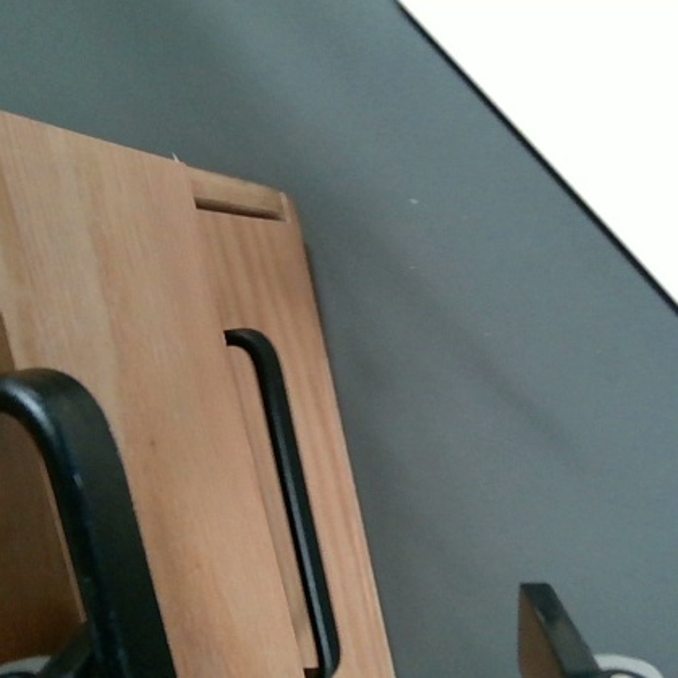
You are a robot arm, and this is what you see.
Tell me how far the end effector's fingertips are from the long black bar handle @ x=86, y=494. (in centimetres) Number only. 6.9
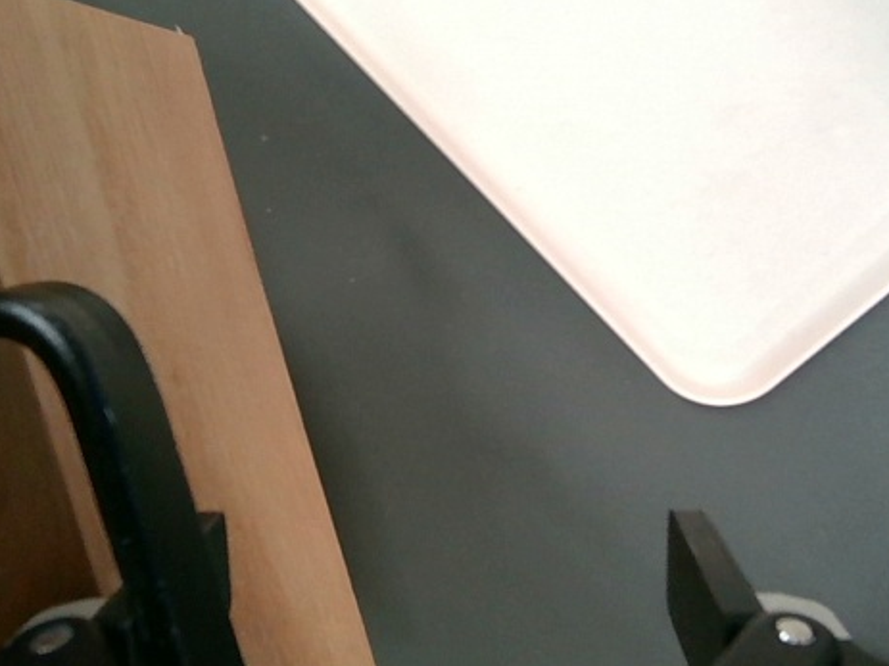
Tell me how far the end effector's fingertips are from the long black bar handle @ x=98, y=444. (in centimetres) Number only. 7.4
